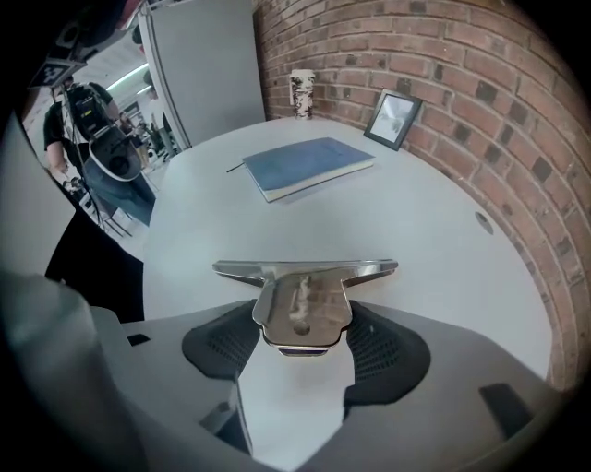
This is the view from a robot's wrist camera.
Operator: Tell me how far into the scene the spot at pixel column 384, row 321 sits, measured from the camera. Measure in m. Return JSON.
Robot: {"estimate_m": 0.059}
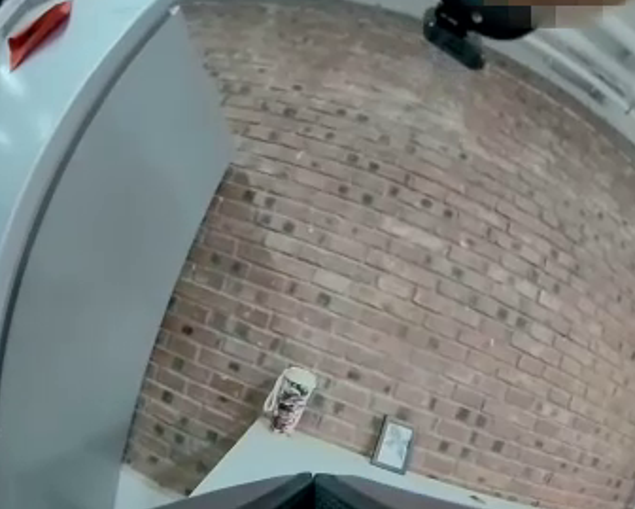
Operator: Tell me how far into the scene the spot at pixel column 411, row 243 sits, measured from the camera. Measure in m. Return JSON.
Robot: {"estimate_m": 0.883}
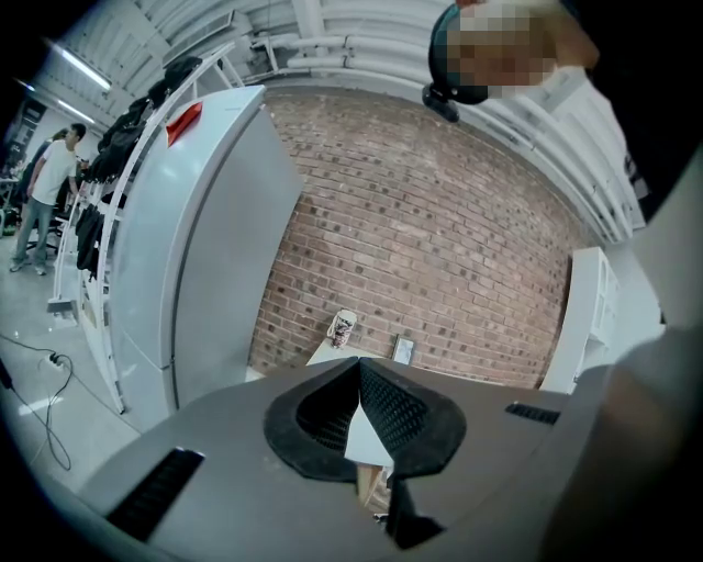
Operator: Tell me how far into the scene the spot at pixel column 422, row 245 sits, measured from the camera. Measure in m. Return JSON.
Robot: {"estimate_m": 0.838}
